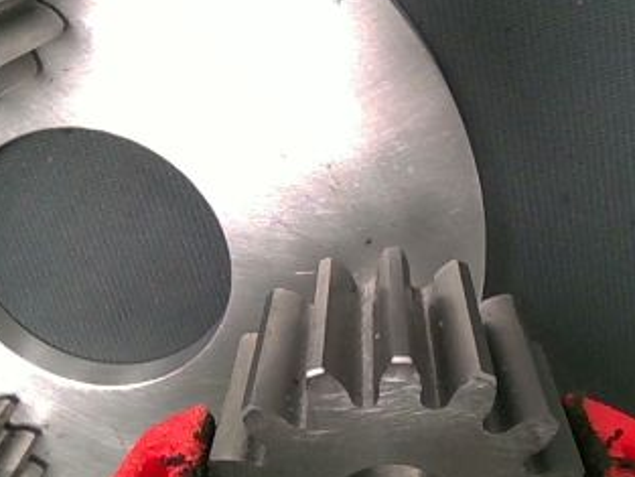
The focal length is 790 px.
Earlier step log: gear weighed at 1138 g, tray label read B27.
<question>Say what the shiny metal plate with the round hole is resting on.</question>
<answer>The metal plate is resting on a dark, textured surface.</answer>
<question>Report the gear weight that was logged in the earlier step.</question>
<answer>1138 g</answer>
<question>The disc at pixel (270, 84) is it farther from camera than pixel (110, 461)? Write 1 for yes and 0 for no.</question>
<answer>0</answer>
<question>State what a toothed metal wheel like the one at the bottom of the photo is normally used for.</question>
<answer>Transmitting rotation between machine parts</answer>
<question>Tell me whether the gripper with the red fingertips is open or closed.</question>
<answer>Open, with its fingertips apart around the gear</answer>
